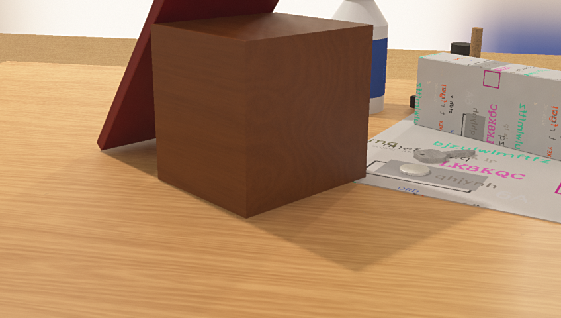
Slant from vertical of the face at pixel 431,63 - 1 degree
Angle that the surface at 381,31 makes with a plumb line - 0 degrees
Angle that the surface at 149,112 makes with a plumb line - 38 degrees
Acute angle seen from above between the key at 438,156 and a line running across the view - 16 degrees
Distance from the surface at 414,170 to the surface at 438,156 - 3.5 centimetres
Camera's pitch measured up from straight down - 72 degrees
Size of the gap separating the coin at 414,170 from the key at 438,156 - 1.0 centimetres
